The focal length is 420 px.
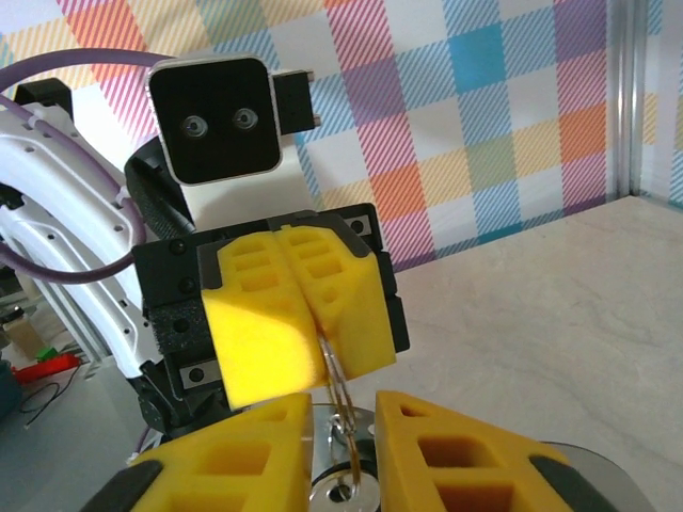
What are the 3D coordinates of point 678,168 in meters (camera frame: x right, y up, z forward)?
(0.559, 0.147, 0.680)

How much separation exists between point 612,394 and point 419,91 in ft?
1.641

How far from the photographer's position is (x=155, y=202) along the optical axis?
0.735 ft

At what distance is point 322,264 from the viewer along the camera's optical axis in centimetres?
12.2

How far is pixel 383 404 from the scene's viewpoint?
0.267 feet

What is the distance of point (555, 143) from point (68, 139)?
741mm

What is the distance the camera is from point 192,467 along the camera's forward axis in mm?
63

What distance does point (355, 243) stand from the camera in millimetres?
135

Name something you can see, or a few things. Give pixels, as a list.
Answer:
- key (353, 458)
- ring (334, 374)

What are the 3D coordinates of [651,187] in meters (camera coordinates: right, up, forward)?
(0.566, 0.127, 0.747)

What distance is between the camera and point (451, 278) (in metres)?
0.668

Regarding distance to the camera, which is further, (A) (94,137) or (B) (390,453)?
(A) (94,137)

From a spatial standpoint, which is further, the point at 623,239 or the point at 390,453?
the point at 623,239

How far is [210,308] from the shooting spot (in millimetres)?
104

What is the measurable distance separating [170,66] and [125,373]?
35.9 centimetres

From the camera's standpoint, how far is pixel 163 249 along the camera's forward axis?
6.20 inches

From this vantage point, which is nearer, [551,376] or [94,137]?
[551,376]

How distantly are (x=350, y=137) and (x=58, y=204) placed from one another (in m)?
0.459
